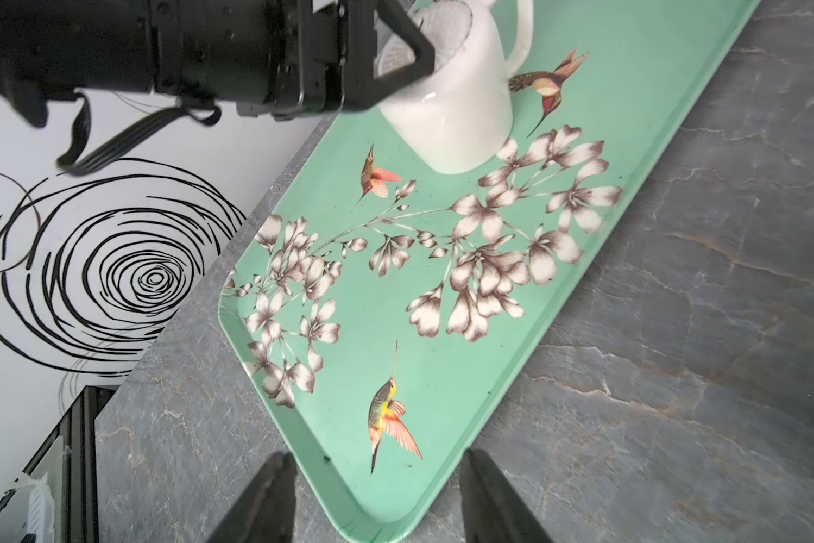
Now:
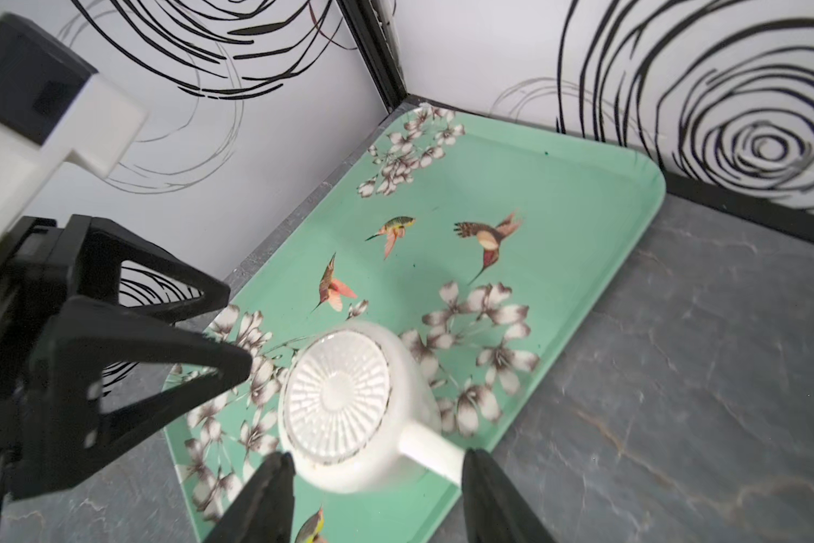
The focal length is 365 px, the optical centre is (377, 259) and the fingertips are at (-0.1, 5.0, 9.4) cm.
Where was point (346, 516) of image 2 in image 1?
[419, 379]
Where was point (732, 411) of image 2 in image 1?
out of view
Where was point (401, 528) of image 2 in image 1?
[480, 379]
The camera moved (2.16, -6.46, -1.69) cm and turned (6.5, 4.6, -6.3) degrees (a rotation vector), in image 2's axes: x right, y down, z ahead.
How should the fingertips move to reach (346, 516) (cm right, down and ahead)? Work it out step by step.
In image 1: (419, 379)
Lens distortion: small, but non-square pixels can throw off triangulation
Depth ≈ 26.2 cm
Right of the camera ≈ -2.2 cm
Down from the camera ≈ 17.3 cm
Offset = (right, down, depth) - fingertips = (-2.2, 17.3, 26.2) - (-0.1, 5.0, 9.4) = (-2.1, 12.3, 16.8) cm
Would closing now pinch that exact spot? no
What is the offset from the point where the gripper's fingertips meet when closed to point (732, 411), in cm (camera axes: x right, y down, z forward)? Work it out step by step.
In image 1: out of view, so can't triangulate
Depth ≈ 20.5 cm
Right of the camera ≈ 20.1 cm
Down from the camera ≈ 8.0 cm
Offset = (right, down, depth) - fingertips = (20.1, 8.0, 20.5) - (-0.1, 5.0, 9.4) = (20.2, 3.0, 11.1) cm
Would closing now pinch that exact spot? no
